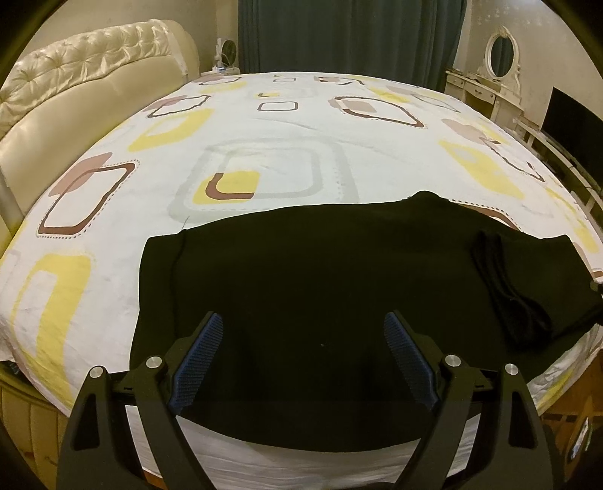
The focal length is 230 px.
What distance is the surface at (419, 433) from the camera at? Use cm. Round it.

Roughly 10 cm.

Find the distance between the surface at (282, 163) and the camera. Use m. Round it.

Roughly 0.32 m.

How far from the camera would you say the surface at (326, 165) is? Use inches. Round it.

Roughly 12 in.

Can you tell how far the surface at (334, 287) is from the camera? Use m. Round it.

Roughly 0.16 m.

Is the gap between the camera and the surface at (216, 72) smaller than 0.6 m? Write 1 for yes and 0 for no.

0

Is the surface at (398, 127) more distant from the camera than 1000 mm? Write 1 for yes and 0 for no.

0

